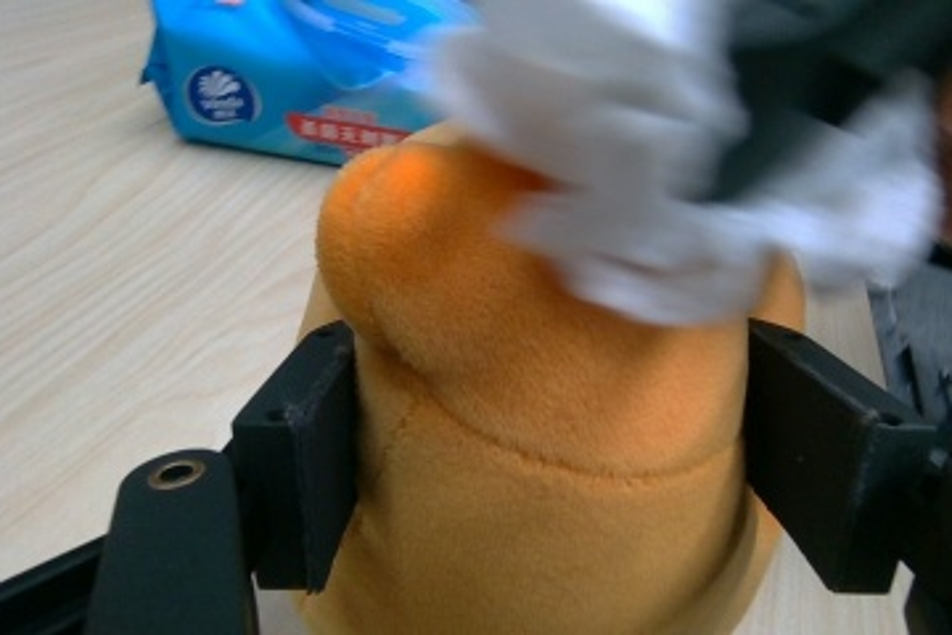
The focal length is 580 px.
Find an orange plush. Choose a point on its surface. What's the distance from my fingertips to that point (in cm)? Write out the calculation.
Where the fingertips would meet: at (548, 356), depth ≈ 11.4 cm
Orange plush: at (535, 448), depth ≈ 6.9 cm
Forward = object depth - fingertip depth = 6.9 - 11.4 = -4.5 cm
Right of the fingertips ≈ -0.5 cm
Down from the fingertips ≈ 0.8 cm
Distance = √(forward² + right² + down²) = √((-4.5)² + (-0.5)² + 0.8²) = 4.6 cm
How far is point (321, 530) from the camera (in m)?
0.073
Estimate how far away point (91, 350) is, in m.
0.199
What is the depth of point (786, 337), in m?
0.089
